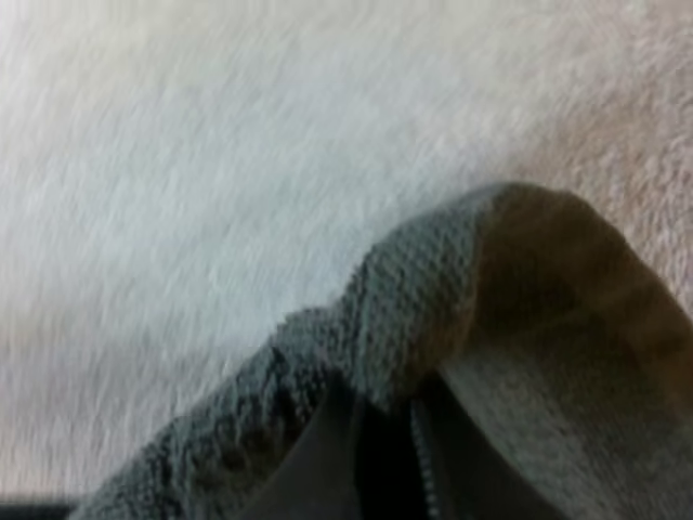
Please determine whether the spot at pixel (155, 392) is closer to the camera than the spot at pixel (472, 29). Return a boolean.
False
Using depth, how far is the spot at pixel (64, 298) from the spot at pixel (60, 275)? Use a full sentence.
Measured in 3D, the distance from the spot at pixel (64, 298) to the spot at pixel (60, 275) is 1.0 cm.
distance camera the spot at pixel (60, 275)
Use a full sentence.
The camera is separated from the spot at pixel (60, 275) by 28.7 cm.
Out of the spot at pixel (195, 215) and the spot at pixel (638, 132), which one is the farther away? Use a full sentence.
Comparing how far the spot at pixel (195, 215) and the spot at pixel (638, 132) are from the camera, the farther is the spot at pixel (195, 215).
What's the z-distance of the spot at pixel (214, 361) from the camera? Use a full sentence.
The picture puts the spot at pixel (214, 361) at a depth of 25.6 cm.
